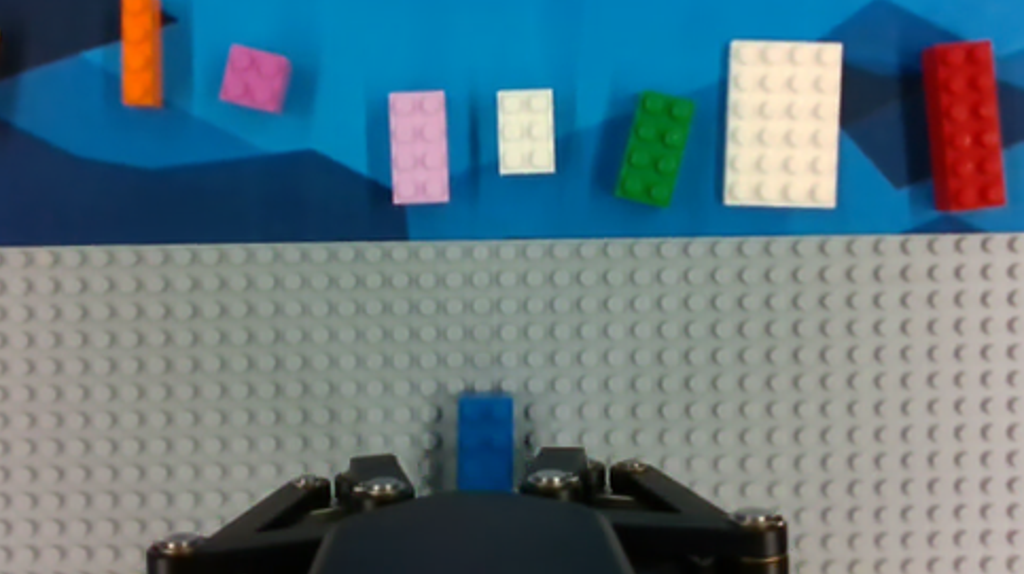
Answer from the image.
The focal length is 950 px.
Which half of the frame is the better place to drop a tool that must not touch the part of the grey studded plate at pixel (893, 392), left or right?
Answer:
left
Does a rightward nudge carry the red brick at pixel (961, 123) away from the centre or toward the centre of the image?
Answer:
away from the centre
